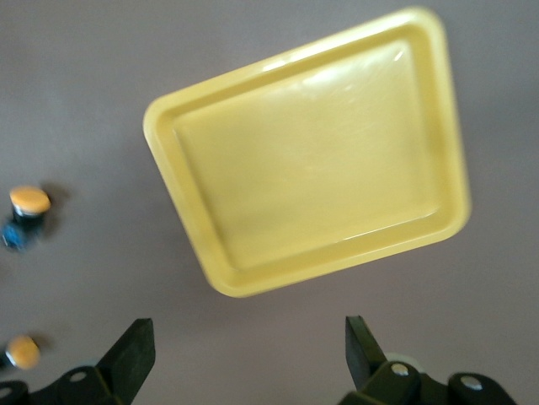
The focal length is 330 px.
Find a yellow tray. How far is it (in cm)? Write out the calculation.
Pixel: (312, 162)
Endpoints: (179, 212), (455, 113)
Size in pixels = sqrt((455 - 179)^2 + (212 - 113)^2) = 293 px
True size: about 33.5 cm
Depth = focal length * true size / size in pixels = 330 * 33.5 / 293 = 37.7 cm
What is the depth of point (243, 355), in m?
0.499
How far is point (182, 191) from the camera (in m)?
0.390
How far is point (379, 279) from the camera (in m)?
0.450
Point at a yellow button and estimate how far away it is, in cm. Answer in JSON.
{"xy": [30, 200], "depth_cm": 39.0}
